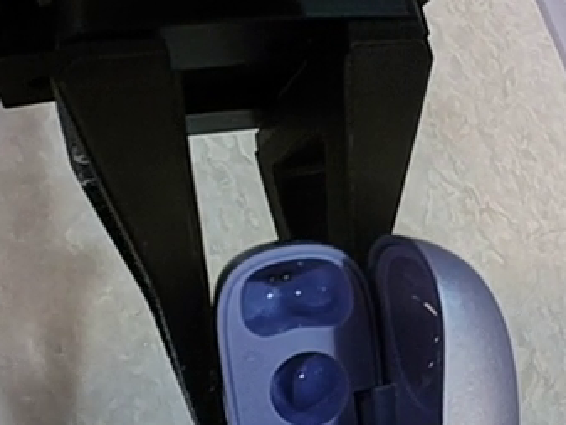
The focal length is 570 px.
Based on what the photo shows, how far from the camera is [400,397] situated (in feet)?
0.312

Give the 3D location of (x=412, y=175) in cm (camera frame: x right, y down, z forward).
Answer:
(11.8, -3.4, 51.3)

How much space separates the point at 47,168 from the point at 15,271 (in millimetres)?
81

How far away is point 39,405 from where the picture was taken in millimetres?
354

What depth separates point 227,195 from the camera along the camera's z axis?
1.472 ft

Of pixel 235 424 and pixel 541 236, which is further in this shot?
pixel 541 236

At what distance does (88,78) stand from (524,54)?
64.8 centimetres

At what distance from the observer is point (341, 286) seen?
0.097 metres

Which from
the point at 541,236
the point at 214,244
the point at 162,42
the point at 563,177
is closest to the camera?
the point at 162,42

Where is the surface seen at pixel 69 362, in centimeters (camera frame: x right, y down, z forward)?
(-14.8, 10.4, 37.1)

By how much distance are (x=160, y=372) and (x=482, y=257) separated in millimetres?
307

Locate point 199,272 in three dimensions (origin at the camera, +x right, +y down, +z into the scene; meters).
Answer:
(-0.015, 0.011, 0.100)

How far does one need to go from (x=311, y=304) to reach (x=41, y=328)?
1.081 feet

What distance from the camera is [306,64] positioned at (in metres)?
0.118

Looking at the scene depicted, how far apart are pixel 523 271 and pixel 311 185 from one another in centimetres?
44.8

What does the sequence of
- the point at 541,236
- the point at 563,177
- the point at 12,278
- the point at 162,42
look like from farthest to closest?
the point at 563,177
the point at 541,236
the point at 12,278
the point at 162,42

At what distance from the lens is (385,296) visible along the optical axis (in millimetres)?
96

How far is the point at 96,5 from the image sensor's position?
0.089 m

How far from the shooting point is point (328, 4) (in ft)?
0.334

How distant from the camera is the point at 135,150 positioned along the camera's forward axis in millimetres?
94

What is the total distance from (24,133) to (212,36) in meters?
0.364

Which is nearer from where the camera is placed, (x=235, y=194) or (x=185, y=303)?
(x=185, y=303)

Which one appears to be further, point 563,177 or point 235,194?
point 563,177
